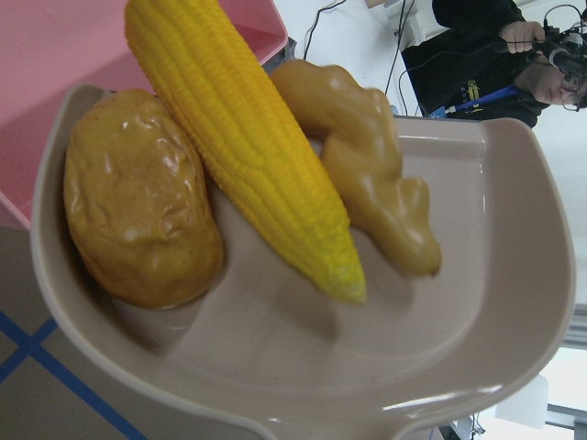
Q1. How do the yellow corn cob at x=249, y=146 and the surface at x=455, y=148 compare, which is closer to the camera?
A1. the yellow corn cob at x=249, y=146

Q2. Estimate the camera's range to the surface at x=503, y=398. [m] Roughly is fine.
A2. 0.18 meters

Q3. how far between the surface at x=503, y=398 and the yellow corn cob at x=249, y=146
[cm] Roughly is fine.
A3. 15 centimeters

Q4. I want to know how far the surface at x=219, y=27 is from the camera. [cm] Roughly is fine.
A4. 17 centimeters

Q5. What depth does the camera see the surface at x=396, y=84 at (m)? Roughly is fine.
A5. 1.14 meters

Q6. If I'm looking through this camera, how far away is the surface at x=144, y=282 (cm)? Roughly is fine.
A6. 16 centimeters

